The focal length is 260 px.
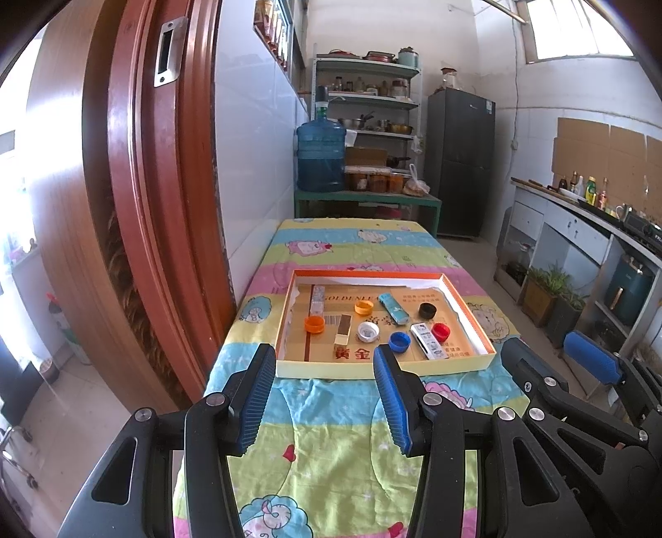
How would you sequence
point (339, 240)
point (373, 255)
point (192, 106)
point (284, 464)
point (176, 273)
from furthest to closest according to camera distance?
1. point (339, 240)
2. point (373, 255)
3. point (176, 273)
4. point (192, 106)
5. point (284, 464)

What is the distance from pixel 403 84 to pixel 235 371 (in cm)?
281.1

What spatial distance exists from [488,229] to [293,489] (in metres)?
2.778

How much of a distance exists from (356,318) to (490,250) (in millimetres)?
2288

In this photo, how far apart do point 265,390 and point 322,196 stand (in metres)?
1.286

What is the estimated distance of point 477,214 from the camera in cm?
217.3

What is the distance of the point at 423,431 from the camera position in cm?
6.5

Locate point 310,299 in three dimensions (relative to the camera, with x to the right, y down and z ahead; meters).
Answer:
(-0.028, 0.028, 0.447)

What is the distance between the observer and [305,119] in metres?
1.612

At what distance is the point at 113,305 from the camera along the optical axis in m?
0.363

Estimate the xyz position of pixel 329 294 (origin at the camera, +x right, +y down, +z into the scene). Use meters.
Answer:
(0.007, 0.019, 0.465)

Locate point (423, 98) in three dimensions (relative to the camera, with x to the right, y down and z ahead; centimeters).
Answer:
(97.4, -186.0, 192.5)

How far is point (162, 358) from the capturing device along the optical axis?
0.453 meters

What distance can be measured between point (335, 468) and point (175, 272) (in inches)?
12.75

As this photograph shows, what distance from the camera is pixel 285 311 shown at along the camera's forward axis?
15.14 inches

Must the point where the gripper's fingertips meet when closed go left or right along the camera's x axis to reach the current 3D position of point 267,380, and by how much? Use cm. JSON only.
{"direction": "left", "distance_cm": 2.5}

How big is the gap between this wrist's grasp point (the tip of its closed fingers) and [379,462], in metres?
0.171

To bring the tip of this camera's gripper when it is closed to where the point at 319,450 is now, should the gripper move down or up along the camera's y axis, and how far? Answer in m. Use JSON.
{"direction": "down", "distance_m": 0.134}

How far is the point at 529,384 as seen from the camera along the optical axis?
87mm

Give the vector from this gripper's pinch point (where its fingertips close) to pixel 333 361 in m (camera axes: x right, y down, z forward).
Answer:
(0.009, 0.067, 0.197)

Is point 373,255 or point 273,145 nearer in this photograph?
point 373,255

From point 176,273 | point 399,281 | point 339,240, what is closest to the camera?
point 176,273

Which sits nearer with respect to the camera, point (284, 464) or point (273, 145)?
point (284, 464)

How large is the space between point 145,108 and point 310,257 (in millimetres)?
476

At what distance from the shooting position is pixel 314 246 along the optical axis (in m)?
0.673

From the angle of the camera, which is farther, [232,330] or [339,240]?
[339,240]

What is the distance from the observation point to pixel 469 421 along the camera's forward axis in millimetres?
68
